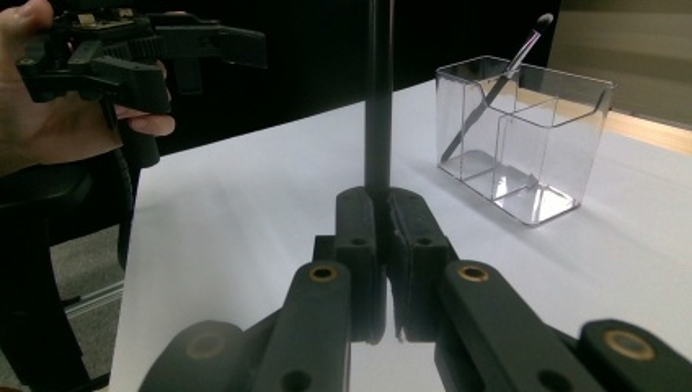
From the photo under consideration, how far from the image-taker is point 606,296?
21.6cm

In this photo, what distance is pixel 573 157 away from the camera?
0.832ft

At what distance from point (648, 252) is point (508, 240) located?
0.087m

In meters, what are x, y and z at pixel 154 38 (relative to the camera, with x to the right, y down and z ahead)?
(-0.128, -0.105, 0.237)

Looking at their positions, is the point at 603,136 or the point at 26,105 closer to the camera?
the point at 26,105

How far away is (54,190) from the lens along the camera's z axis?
1.085ft

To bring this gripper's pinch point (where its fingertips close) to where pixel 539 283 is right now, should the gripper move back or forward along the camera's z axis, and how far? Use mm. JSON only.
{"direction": "forward", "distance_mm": 119}

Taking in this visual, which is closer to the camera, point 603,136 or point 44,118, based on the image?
point 44,118

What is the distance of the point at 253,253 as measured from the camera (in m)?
0.297

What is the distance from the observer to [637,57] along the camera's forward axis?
4.026 feet

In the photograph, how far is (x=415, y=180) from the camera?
356 mm

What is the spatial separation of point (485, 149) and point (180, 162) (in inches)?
15.21

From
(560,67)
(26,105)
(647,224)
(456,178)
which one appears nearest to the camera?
(26,105)

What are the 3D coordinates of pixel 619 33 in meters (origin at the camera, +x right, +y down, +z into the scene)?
(0.968, -0.572, 1.244)

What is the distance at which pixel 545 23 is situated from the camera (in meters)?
0.278

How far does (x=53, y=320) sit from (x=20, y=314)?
3.1 centimetres

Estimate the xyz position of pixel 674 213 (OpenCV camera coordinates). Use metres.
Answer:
(0.248, 0.013, 0.266)

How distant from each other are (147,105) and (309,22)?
0.703 metres

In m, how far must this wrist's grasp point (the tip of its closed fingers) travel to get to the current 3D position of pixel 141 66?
0.141

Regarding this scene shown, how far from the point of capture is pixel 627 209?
276 millimetres

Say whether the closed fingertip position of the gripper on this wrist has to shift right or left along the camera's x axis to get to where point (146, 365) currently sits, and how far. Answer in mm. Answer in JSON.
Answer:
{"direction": "left", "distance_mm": 135}

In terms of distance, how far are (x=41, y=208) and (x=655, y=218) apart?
514mm

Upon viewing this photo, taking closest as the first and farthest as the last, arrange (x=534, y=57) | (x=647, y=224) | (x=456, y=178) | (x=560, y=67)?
(x=647, y=224) < (x=456, y=178) < (x=534, y=57) < (x=560, y=67)

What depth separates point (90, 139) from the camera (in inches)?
10.61

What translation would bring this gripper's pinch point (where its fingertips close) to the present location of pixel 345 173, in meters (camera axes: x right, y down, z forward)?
(-0.009, -0.030, 0.275)

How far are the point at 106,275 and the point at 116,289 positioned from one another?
12.7 cm
